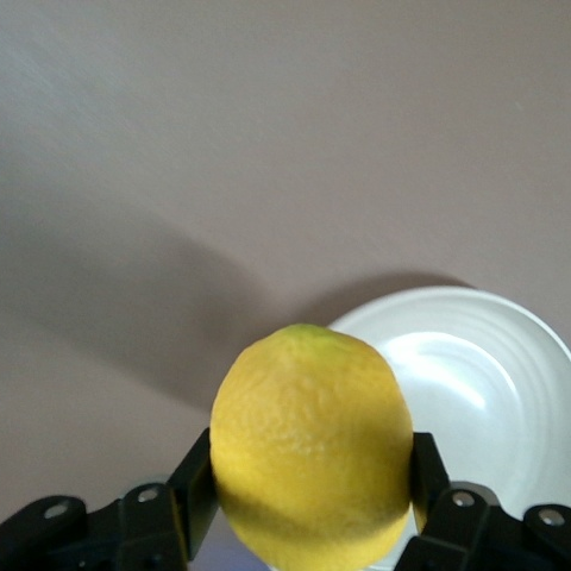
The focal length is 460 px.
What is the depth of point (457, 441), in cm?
26.6
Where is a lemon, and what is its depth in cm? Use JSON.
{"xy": [311, 431], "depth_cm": 11.6}
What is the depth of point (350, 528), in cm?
11.9
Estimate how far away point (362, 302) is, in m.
0.25
